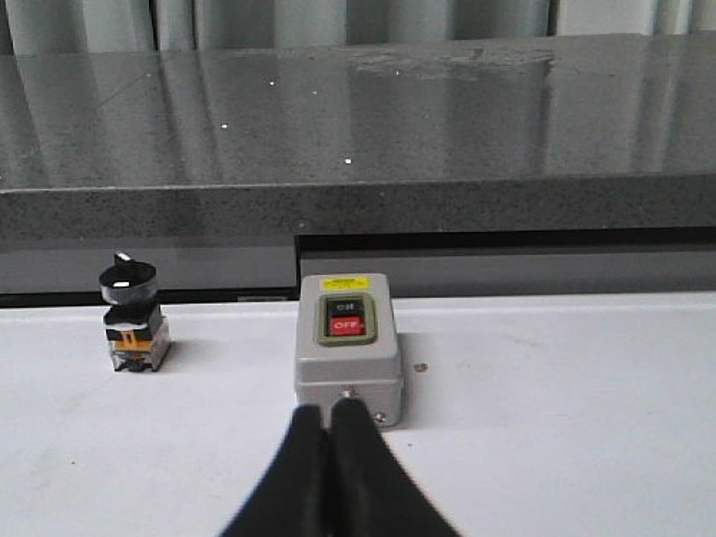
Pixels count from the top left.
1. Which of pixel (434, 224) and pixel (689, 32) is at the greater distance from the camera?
pixel (689, 32)
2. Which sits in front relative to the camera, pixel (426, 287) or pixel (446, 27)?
pixel (426, 287)
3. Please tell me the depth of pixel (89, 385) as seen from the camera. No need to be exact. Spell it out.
forty-five centimetres
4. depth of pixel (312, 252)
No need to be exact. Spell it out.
fifty-three centimetres
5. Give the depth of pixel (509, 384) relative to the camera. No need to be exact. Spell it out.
forty-four centimetres
